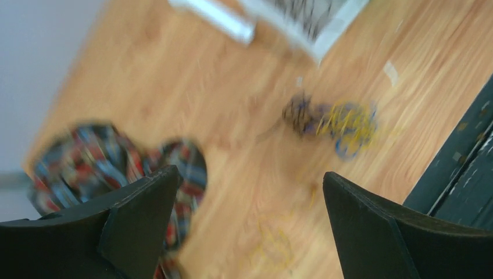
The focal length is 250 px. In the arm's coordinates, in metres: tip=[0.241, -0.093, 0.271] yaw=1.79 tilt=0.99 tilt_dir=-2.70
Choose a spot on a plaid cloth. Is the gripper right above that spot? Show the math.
Plaid cloth: at (93, 162)
Going straight down, the gripper lands at: (303, 168)
Gap right in the picture ≈ -0.359 m
Gap up in the picture ≈ 0.001 m
Picture right, in the arm's axes = (cos(yaw), sin(yaw)) = (cos(1.79), sin(1.79)) = (-0.217, 0.976)
Picture up, in the arm's axes = (-sin(yaw), cos(yaw)) = (-0.976, -0.217)
Move = gap right × picture right + gap up × picture up = -0.359 × (-0.217, 0.976) + 0.001 × (-0.976, -0.217) = (0.077, -0.351) m
Target = tip + move = (0.241, -0.093) + (0.077, -0.351) = (0.318, -0.444) m
Length of the move = √(0.077² + (-0.351)²) = 0.359 m
Lined up (within 0.02 m)? 0.359 ≥ 0.02, so no
